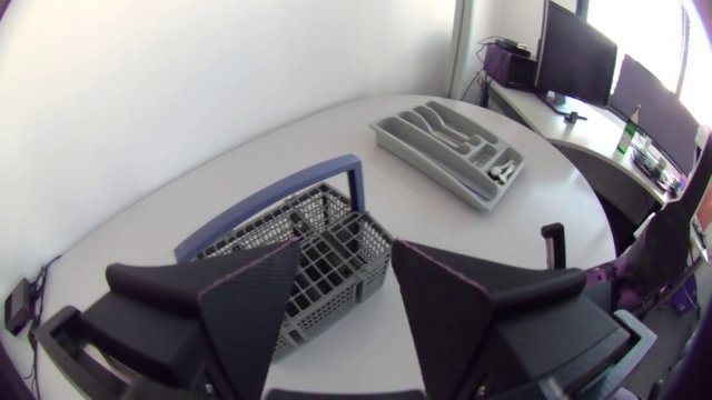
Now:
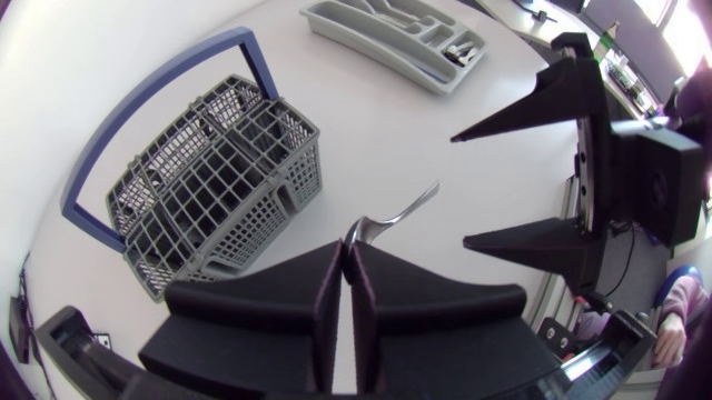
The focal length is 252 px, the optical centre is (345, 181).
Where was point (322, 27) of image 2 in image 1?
[386, 141]
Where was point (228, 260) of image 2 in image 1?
[303, 331]
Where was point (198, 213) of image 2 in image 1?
[295, 291]
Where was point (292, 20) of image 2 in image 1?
[360, 130]
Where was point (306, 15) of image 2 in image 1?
[374, 129]
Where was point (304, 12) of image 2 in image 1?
[373, 126]
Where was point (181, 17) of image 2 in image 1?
[261, 104]
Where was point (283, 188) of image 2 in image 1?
[361, 282]
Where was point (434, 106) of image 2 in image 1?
[476, 220]
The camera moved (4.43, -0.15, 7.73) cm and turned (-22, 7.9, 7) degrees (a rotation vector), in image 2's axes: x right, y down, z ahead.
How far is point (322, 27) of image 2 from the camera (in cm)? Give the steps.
Match in image 1: (386, 141)
Lens distortion: too large to triangulate
Depth by eye: about 45.5 cm
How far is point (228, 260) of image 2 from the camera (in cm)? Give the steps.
Match in image 1: (303, 331)
Lens distortion: too large to triangulate
Depth by eye: about 22.9 cm
